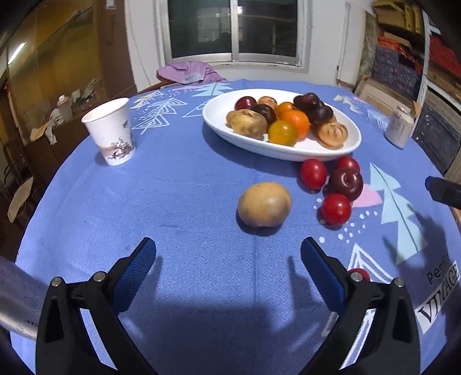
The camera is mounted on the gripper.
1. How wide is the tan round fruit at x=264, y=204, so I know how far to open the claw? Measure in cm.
4 centimetres.
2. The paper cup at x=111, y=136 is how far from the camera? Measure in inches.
7 inches.
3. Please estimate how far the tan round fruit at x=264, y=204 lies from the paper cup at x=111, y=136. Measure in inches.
8 inches.
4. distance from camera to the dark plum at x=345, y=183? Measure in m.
0.15 metres.
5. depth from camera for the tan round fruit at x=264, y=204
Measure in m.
0.13 metres.
